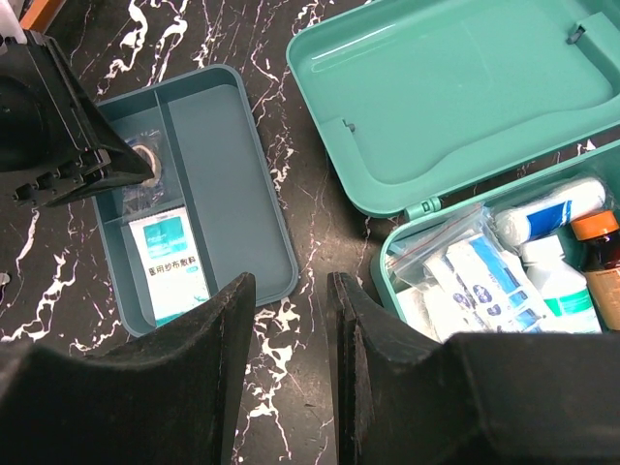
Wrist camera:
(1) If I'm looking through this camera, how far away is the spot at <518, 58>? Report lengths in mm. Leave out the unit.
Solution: 268
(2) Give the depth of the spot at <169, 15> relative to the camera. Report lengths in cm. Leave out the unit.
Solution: 37.4
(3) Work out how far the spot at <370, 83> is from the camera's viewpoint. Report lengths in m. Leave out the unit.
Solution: 0.277
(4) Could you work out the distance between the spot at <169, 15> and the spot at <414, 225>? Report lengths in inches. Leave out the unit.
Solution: 13.0
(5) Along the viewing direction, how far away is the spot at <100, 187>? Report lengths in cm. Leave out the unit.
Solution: 27.7
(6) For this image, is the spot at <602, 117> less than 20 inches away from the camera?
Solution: yes
